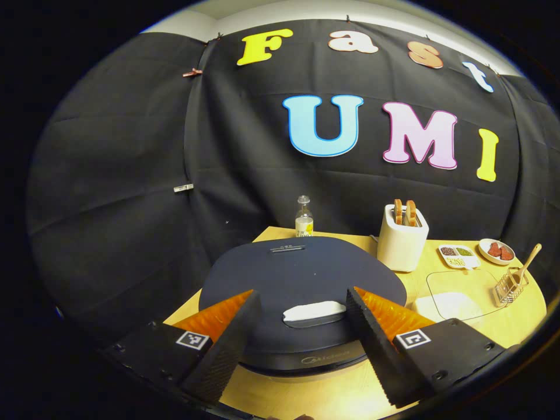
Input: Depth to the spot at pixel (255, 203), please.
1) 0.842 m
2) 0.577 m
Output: 1)
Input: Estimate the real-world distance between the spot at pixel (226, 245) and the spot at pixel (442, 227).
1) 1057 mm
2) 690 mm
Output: 1)
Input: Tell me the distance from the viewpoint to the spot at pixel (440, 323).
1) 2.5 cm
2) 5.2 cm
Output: 2)
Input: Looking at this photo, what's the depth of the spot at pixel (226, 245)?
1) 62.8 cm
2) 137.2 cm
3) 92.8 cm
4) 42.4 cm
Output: 3)
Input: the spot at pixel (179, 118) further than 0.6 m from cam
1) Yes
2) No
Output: 1)
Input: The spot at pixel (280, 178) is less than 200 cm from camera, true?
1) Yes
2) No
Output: 1)
